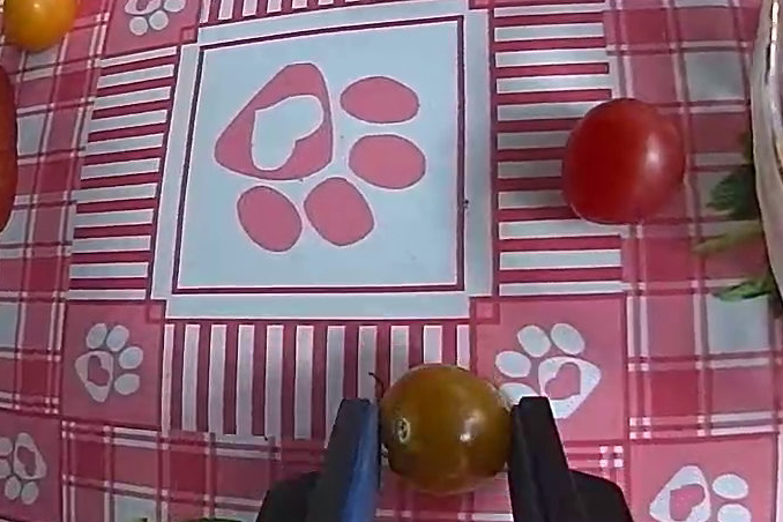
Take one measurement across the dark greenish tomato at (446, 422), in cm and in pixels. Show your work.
Actual size: about 2.2 cm
Edges: (446, 365), (446, 493)
Size in pixels = 493 - 365 = 128 px
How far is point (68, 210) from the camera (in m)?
0.162
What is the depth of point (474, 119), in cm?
14.8
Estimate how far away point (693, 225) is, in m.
0.135
